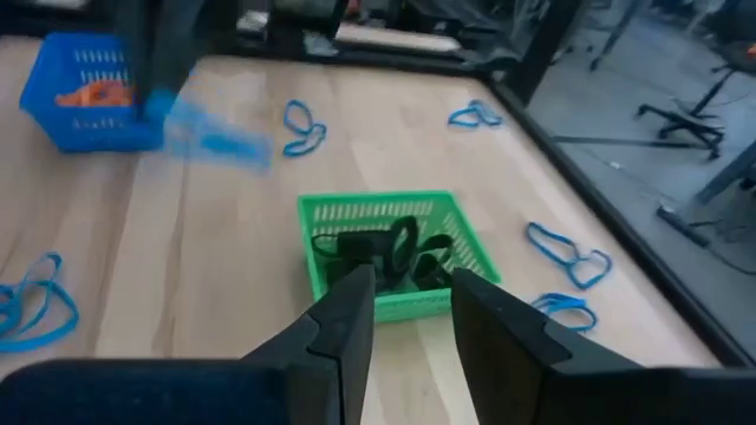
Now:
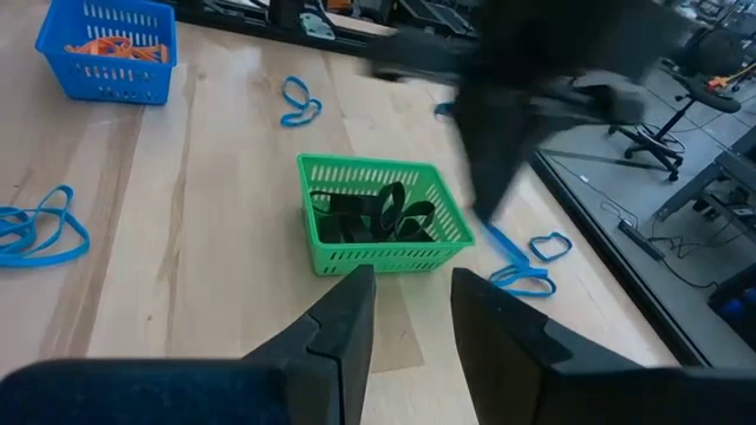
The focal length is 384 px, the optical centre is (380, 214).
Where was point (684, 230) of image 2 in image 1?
[731, 212]
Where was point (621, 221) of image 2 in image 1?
[660, 207]
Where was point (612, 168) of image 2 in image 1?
[645, 151]
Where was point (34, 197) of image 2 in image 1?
[22, 268]
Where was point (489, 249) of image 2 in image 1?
[517, 278]
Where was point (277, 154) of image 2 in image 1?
[279, 190]
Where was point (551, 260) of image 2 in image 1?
[589, 286]
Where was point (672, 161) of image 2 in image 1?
[712, 137]
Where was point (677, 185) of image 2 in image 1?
[720, 164]
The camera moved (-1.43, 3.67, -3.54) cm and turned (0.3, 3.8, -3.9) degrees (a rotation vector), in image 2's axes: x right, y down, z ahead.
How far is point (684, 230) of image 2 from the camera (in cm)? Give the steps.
Match in image 1: (731, 212)
Lens distortion: small
Without the rotation = (731, 212) rotated by (-0.3, -3.8, 3.9) degrees = (686, 236)
Disparity in y = 236 - 230 = 6 px, too small to triangulate
Depth ≈ 246.6 cm
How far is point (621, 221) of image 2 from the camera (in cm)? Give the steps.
Match in image 1: (660, 207)
Lens distortion: small
Without the rotation = (660, 207) rotated by (-0.3, -3.8, 3.9) degrees = (623, 227)
Disparity in y = 227 - 221 = 6 px, too small to triangulate
Depth ≈ 227.8 cm
